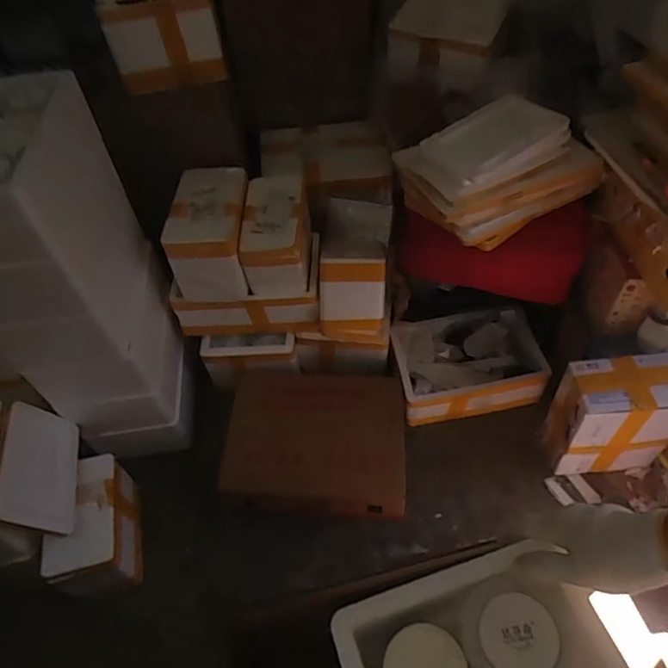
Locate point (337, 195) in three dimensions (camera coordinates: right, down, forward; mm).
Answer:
(10, -348, 1296)

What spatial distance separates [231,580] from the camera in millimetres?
1089

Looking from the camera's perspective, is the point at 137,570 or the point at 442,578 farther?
the point at 137,570

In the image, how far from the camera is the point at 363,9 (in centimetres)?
125.3

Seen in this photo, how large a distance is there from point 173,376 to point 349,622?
2.573ft

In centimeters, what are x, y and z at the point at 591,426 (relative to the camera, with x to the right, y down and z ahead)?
(47.4, 17.0, 94.6)

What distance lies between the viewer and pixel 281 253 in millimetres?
1027

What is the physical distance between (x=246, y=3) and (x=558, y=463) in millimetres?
1196

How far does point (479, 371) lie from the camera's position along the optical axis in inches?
48.16

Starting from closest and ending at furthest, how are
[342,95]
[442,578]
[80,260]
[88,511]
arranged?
1. [442,578]
2. [80,260]
3. [88,511]
4. [342,95]

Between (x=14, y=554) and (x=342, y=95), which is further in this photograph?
(x=342, y=95)

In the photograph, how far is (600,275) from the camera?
998 millimetres

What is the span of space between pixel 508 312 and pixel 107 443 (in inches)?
39.50

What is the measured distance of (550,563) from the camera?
0.456 m

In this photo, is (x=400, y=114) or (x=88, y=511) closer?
(x=88, y=511)

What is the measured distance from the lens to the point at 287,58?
1212 millimetres

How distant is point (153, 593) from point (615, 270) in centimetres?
111.3

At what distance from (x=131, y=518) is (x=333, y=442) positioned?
452 millimetres

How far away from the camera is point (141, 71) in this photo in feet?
3.499

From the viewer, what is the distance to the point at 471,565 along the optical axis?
48.4 centimetres

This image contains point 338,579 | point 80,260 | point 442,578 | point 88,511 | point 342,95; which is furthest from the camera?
point 342,95

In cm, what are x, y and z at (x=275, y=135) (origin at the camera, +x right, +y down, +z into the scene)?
(-15.4, -51.9, 134.4)

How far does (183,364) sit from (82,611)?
1.769 ft
